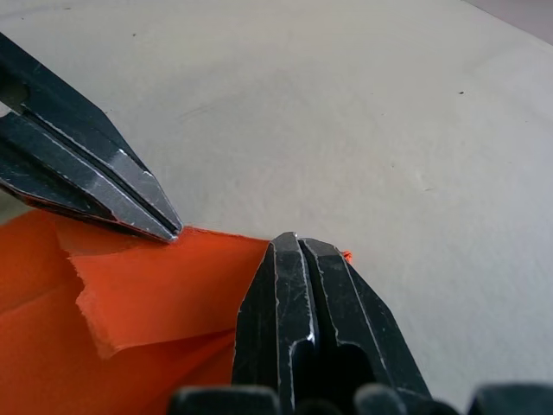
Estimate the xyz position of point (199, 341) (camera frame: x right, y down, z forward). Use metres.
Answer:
(-0.020, 0.036, 0.089)

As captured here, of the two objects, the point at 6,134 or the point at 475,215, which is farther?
the point at 475,215

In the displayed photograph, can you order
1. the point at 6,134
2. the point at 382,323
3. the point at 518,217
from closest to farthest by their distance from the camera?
the point at 382,323 < the point at 6,134 < the point at 518,217

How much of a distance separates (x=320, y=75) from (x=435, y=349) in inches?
5.31

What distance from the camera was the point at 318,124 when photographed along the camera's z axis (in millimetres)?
150

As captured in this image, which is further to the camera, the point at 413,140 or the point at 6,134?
the point at 413,140

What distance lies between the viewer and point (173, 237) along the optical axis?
4.30 inches

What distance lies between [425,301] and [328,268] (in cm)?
4.6

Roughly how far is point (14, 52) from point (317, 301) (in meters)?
0.108

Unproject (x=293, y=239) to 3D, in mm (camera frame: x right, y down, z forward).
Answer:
(4, 9, 88)

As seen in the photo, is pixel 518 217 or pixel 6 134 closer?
pixel 6 134

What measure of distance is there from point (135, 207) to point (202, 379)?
0.165ft

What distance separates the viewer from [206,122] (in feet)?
0.487

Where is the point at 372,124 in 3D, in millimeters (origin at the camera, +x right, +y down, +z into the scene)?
(43, -36, 151)

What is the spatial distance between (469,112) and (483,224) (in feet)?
0.217

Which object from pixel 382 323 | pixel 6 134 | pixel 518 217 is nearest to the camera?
pixel 382 323

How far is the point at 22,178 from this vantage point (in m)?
0.091

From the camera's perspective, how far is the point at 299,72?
174 millimetres

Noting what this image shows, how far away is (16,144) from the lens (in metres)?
0.086

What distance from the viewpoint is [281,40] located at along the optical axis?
7.50 inches

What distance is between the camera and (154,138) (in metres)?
0.142

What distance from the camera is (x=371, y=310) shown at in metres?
0.066
